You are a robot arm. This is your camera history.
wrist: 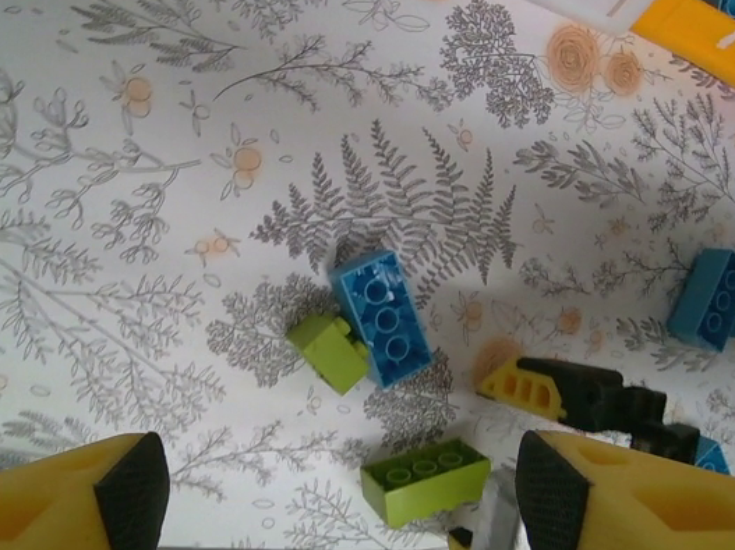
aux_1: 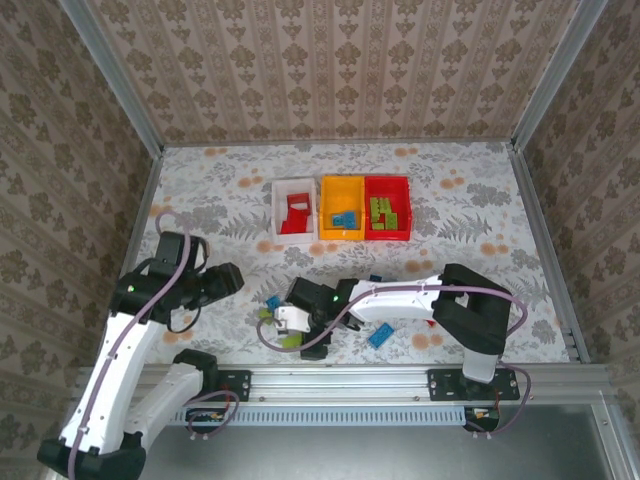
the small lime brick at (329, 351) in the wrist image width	0.023 metres
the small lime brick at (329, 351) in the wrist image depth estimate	0.254 metres
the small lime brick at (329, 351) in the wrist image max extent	0.039 metres
